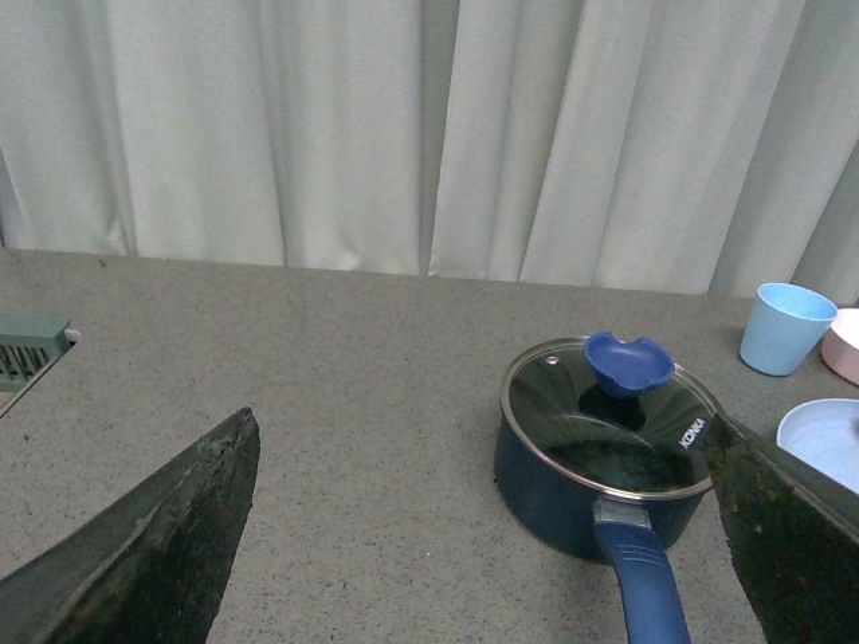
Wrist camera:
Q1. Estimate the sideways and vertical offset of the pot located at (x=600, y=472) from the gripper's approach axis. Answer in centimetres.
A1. It's 10.4 cm right and 19.1 cm down in the gripper's frame.

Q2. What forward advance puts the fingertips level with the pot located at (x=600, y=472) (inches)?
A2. 7.1 in in the pointing direction.

